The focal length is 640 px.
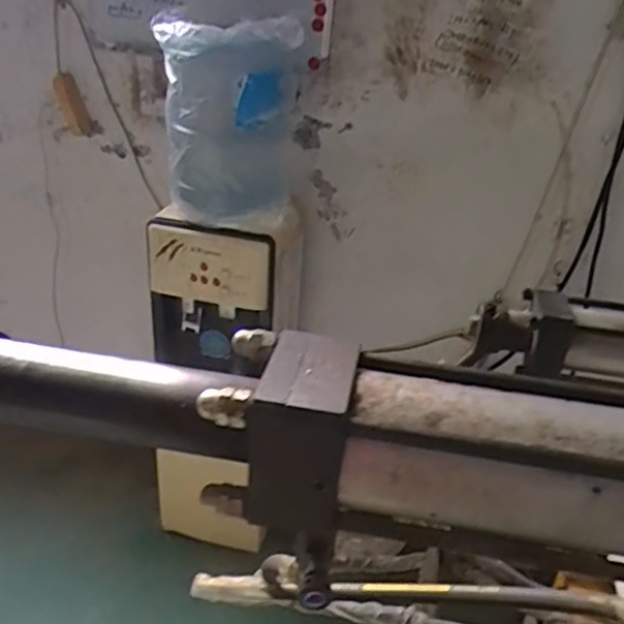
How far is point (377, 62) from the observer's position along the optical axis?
60.32 inches

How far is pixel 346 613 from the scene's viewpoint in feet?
3.463

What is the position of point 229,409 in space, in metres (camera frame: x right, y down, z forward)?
(-0.051, 0.060, 0.400)

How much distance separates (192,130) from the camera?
53.55 inches

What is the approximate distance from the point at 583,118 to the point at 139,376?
54.14 inches

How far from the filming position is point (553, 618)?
1151mm

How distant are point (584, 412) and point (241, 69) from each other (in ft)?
3.497

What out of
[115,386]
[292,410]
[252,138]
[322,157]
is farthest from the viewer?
[322,157]

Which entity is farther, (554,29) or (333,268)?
(333,268)

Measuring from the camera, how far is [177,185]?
1.427m

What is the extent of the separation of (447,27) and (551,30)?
228mm

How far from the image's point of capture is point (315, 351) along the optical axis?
0.450 meters

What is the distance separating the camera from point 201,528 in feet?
6.090

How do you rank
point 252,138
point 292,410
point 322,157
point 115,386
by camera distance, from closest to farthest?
1. point 292,410
2. point 115,386
3. point 252,138
4. point 322,157

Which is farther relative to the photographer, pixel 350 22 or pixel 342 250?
pixel 342 250

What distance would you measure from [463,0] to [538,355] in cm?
112.9

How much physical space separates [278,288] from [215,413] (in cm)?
114.8

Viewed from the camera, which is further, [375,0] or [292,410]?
[375,0]

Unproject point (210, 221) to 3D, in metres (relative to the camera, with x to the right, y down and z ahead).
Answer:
(-0.237, -0.210, 1.502)

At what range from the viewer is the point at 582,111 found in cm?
149.1

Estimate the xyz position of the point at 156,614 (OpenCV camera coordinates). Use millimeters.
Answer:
(-408, 793, 1695)

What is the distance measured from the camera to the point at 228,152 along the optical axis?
136.2 centimetres

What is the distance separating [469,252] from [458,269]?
5.5 centimetres
